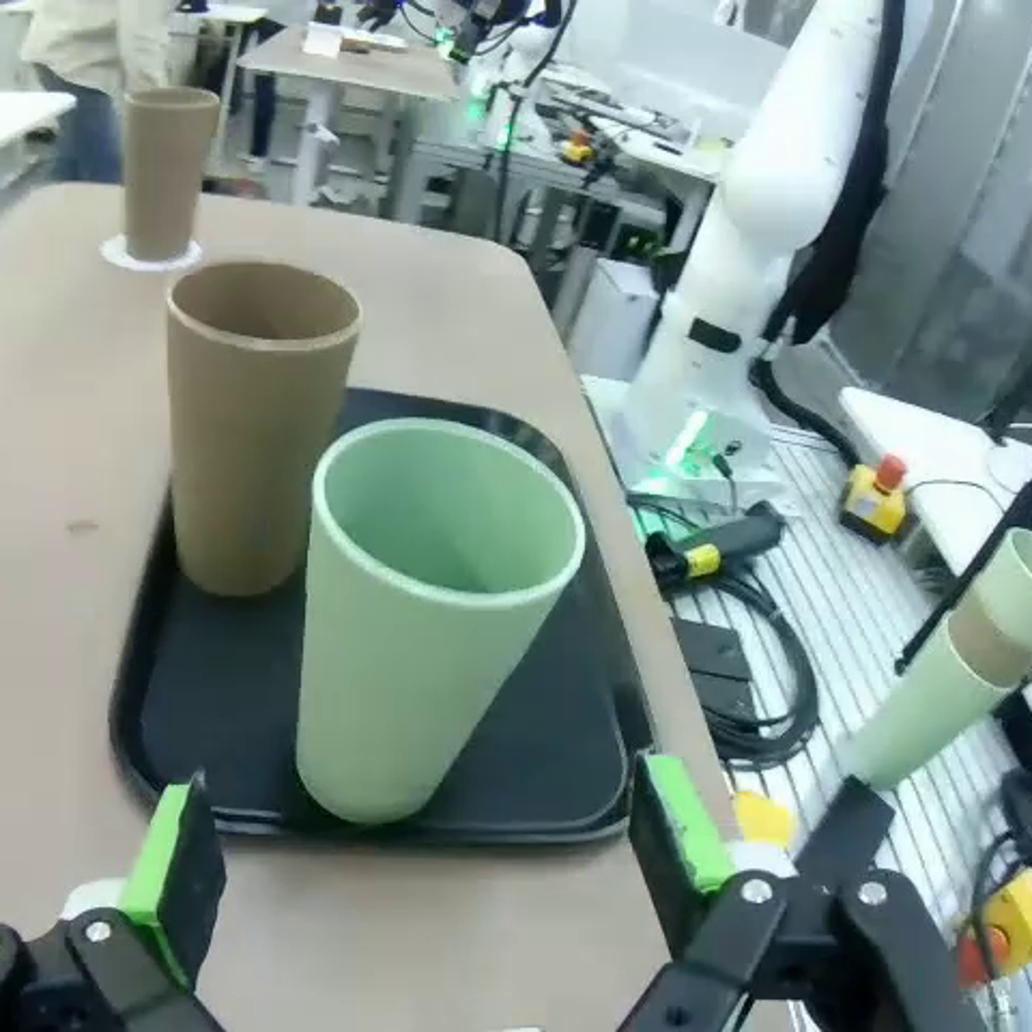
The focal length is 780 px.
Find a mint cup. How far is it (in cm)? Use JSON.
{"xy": [433, 613], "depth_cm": 20.9}
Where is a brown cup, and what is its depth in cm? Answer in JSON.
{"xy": [254, 420], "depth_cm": 30.6}
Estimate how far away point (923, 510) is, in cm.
82.8
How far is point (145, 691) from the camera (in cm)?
33.6
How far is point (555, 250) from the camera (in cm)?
227.9
